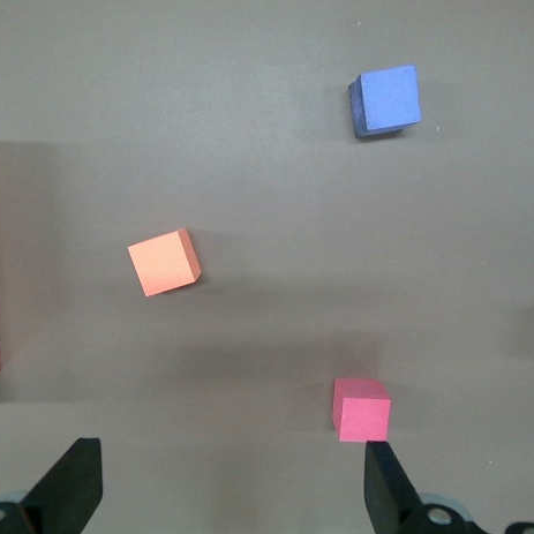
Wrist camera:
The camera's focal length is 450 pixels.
Operator: Is the orange block at (165, 262) sitting left or right of the fingertips?
Robot: left
Operator: Is the blue block at (383, 97) sitting left or right of the fingertips?
Robot: right
Operator: What's the depth to the blue block at (383, 97)?
Robot: roughly 0.467 m
